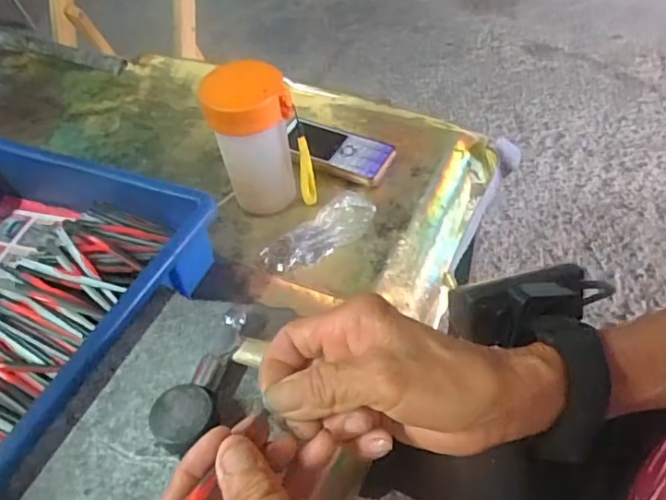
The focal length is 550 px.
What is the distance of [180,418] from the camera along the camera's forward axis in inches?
12.95

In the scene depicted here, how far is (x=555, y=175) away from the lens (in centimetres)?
131.5

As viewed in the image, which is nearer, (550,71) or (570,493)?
(570,493)

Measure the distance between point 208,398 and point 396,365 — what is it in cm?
15.4

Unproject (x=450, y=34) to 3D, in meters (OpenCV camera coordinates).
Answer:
(0.380, -0.696, 1.789)

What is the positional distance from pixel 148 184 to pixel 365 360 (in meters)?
0.308

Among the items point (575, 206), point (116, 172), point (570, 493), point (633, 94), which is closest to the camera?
point (570, 493)

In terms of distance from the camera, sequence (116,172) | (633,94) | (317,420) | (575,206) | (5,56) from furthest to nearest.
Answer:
1. (633,94)
2. (575,206)
3. (5,56)
4. (116,172)
5. (317,420)

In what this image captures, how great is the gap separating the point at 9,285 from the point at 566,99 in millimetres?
1461

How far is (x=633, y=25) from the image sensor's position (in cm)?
169.2

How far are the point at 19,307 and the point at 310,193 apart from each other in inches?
10.28

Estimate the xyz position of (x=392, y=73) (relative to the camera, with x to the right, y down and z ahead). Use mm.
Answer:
(178, -528, 1654)

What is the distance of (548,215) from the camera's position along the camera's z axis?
123.0cm

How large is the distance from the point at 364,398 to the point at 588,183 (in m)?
1.217

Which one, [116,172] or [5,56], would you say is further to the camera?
[5,56]

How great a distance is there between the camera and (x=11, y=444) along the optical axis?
34.5 centimetres

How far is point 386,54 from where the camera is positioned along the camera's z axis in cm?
169.9

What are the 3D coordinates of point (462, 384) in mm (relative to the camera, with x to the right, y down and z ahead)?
(54, 56, 231)

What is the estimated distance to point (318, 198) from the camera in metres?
0.552

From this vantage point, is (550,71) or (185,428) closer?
(185,428)

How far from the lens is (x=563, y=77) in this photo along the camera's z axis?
157.8 cm

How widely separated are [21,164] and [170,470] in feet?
1.157

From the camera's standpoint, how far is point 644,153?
1333mm
